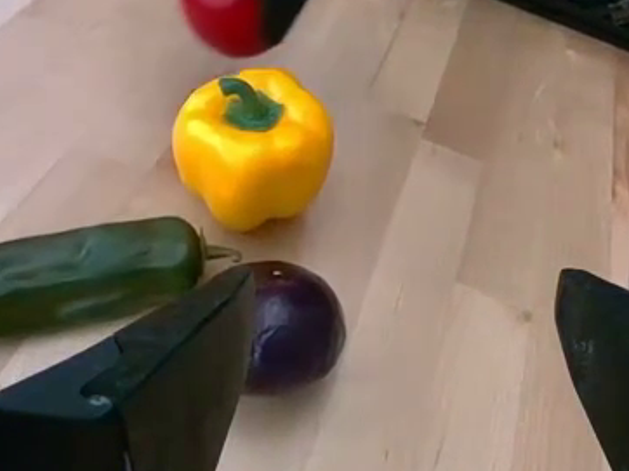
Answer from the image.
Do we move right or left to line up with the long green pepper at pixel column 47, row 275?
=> Left.
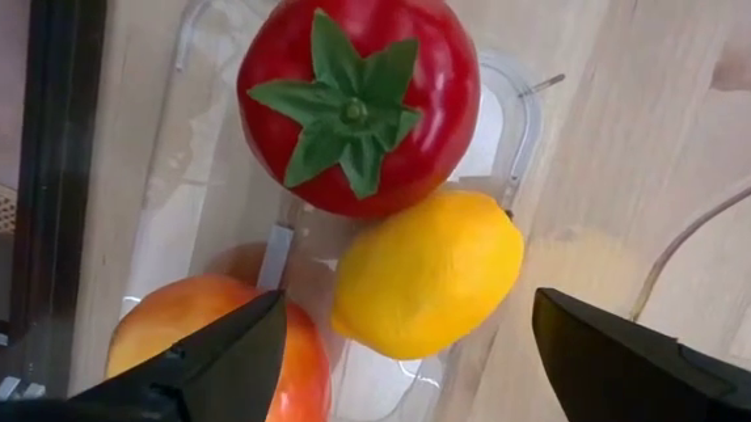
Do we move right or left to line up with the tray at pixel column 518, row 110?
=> Right.
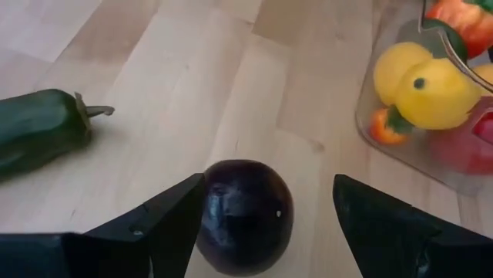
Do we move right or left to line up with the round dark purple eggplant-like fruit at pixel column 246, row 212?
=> Left.
